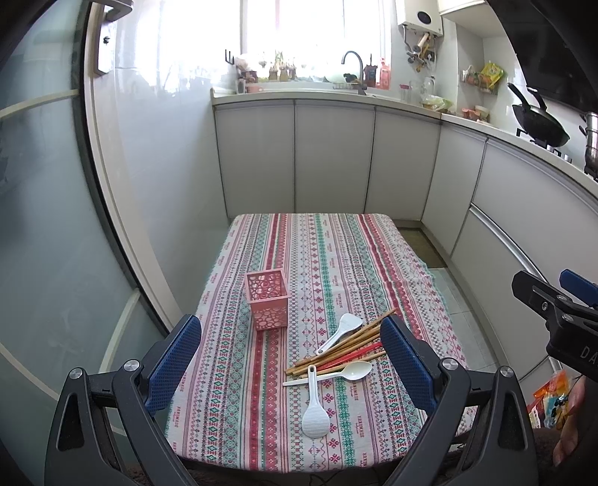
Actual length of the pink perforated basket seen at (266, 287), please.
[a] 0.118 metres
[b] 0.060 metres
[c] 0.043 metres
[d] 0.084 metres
a
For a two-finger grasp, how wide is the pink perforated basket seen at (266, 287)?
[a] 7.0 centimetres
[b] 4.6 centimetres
a
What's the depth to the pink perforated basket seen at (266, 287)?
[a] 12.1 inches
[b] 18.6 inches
b
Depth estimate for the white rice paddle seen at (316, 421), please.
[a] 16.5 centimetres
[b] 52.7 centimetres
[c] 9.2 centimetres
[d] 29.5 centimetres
d
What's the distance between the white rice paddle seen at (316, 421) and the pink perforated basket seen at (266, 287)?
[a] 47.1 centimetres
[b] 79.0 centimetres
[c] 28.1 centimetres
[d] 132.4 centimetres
c
